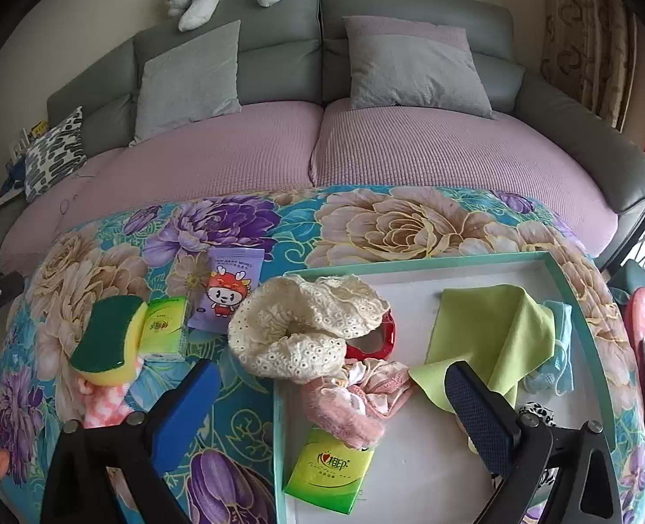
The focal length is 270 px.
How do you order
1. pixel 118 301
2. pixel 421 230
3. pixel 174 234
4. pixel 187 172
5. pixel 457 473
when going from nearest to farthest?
pixel 457 473, pixel 118 301, pixel 421 230, pixel 174 234, pixel 187 172

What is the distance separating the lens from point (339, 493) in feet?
0.41

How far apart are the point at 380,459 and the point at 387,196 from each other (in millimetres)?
307

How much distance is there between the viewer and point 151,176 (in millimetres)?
484

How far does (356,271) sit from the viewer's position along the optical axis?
0.24 meters

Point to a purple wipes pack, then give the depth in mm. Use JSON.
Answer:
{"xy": [228, 296], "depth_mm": 238}

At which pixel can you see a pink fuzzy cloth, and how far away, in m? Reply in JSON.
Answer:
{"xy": [355, 421], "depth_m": 0.122}

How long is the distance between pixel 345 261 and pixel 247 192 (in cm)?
21.1

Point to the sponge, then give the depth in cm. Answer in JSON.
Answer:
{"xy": [110, 337], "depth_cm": 18.6}

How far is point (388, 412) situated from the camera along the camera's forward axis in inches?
6.41

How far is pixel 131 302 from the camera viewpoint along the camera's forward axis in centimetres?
22.2

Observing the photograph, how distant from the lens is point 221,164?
18.32 inches

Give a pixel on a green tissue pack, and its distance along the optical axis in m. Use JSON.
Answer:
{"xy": [329, 472], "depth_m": 0.136}

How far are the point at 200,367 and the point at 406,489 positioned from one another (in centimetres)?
16.9

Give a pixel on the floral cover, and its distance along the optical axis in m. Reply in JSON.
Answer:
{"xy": [413, 218], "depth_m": 0.316}

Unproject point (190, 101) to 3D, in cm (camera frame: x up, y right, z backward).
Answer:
(49.0, -39.6, -63.6)

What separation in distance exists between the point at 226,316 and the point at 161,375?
92 millimetres

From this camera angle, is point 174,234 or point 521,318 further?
point 174,234

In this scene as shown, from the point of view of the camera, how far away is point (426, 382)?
16.6cm

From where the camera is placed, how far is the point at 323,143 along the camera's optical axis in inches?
21.15

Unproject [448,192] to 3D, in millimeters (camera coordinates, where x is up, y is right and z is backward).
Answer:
(104, 183, -355)

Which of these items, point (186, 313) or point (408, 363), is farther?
point (186, 313)

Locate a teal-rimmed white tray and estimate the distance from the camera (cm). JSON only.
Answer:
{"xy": [413, 263], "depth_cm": 23.5}
